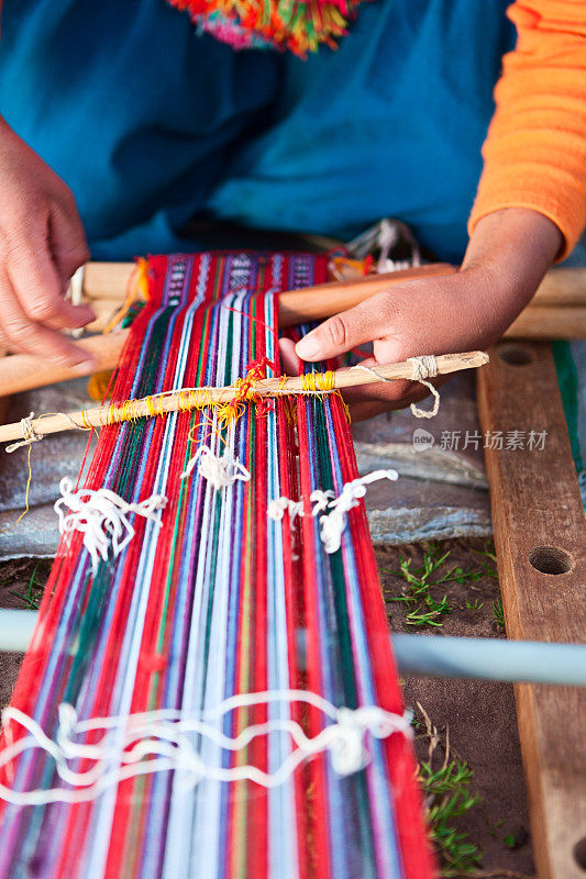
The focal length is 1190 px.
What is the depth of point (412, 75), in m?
0.830
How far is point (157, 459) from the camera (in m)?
0.602
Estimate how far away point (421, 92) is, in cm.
83.1
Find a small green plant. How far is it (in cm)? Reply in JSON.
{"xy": [434, 580], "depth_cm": 73.5}
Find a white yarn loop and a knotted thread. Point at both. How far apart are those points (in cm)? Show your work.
White yarn loop: at (102, 518), depth ≈ 55.6 cm
Knotted thread: at (331, 505), depth ≈ 55.8 cm
Difference in the image plane ≈ 10.8 cm
Depth difference = 55.8 - 55.6 = 0.2 cm
Distance = √(difference in the image plane² + depth difference²) = √(10.8² + 0.2²) = 10.8 cm
